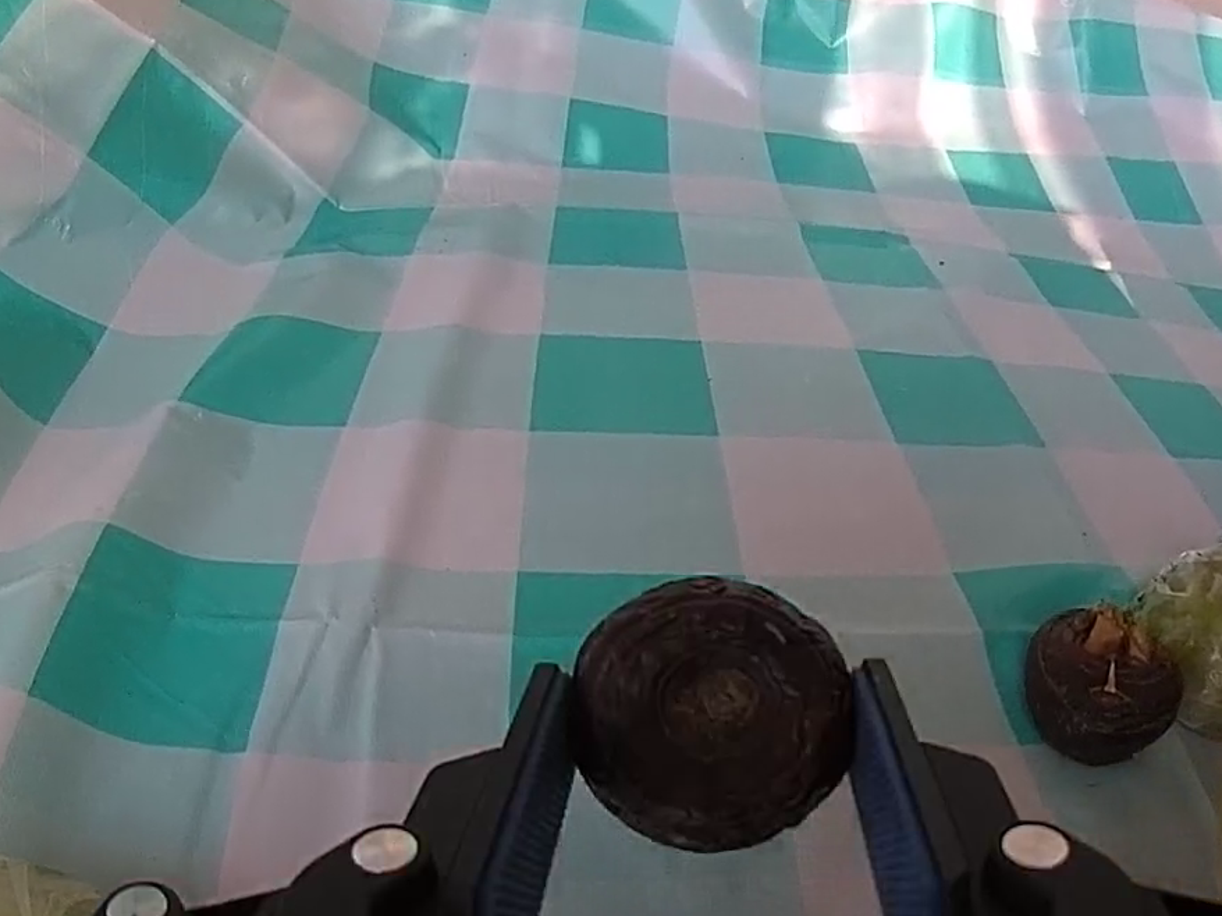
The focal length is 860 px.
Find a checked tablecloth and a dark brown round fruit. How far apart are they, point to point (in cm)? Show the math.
Checked tablecloth: pixel (604, 383), depth ≈ 27.0 cm
Dark brown round fruit: pixel (711, 748), depth ≈ 10.8 cm
Difference across the image ≈ 7.4 cm
Depth difference = 27.0 - 10.8 = 16.2 cm
Total distance = √(difference across the image² + depth difference²) = √(7.4² + 16.2²) = 17.8 cm
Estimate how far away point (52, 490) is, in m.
0.195
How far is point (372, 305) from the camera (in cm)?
29.0
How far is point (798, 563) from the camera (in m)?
0.220
